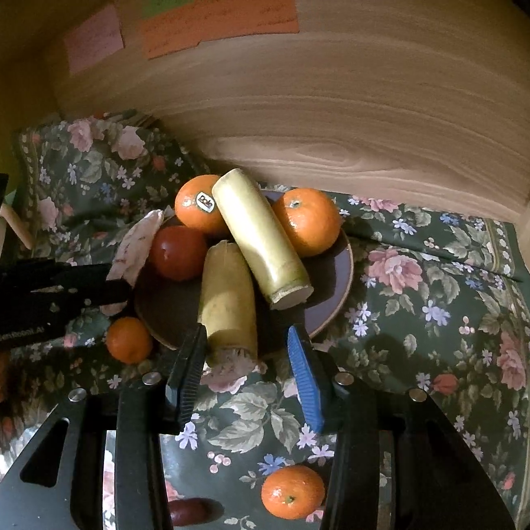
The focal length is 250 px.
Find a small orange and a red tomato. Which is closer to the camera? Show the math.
Small orange: pixel (129, 341), depth ≈ 16.4 cm
Red tomato: pixel (176, 252), depth ≈ 19.4 cm
Compare the depths: 16.4 < 19.4
Closer to the camera: small orange
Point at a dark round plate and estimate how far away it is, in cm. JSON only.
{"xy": [338, 281], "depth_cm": 18.7}
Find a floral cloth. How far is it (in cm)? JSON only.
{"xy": [436, 305], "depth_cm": 17.0}
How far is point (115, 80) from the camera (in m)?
0.262
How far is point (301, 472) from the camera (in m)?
0.099
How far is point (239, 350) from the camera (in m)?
0.130
